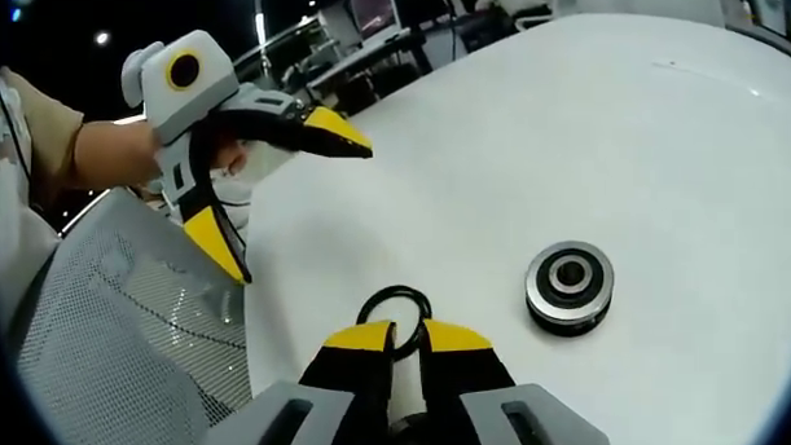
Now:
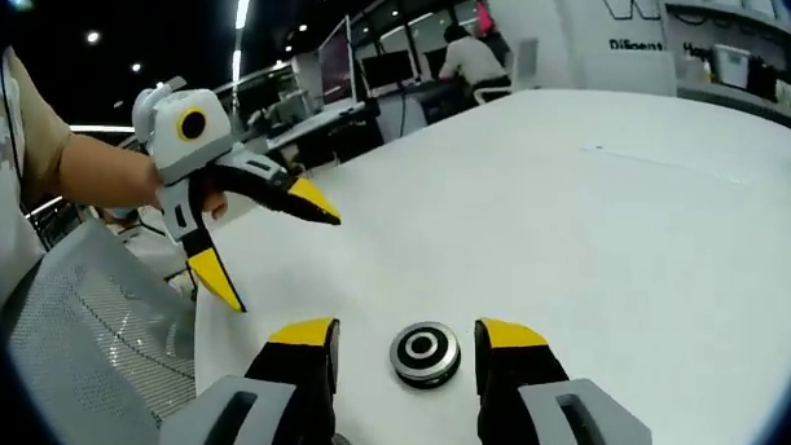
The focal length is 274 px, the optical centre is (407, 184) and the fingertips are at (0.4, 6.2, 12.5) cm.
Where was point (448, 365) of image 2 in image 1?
[604, 304]
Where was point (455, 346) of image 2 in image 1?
[610, 278]
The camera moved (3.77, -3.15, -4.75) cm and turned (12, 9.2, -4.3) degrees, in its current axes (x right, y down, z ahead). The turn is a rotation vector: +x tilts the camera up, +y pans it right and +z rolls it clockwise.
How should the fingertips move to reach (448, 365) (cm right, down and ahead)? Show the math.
Match in image 1: (604, 304)
Lens distortion: too large to triangulate
Depth ~ 12.9 cm
Right of the camera ~ 2.3 cm
Down from the camera ~ 10.3 cm
Offset = (right, down, depth) - fingertips = (2.3, 10.3, 12.9) - (0.4, 6.2, 12.5) = (1.9, 4.1, 0.4) cm
Would closing now pinch that exact spot? no
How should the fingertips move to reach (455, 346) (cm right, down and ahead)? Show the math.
Match in image 1: (610, 278)
Lens distortion: too large to triangulate
Depth ~ 13.8 cm
Right of the camera ~ 2.8 cm
Down from the camera ~ 9.4 cm
Offset = (right, down, depth) - fingertips = (2.8, 9.4, 13.8) - (0.4, 6.2, 12.5) = (2.4, 3.2, 1.3) cm
Would closing now pinch that exact spot? no
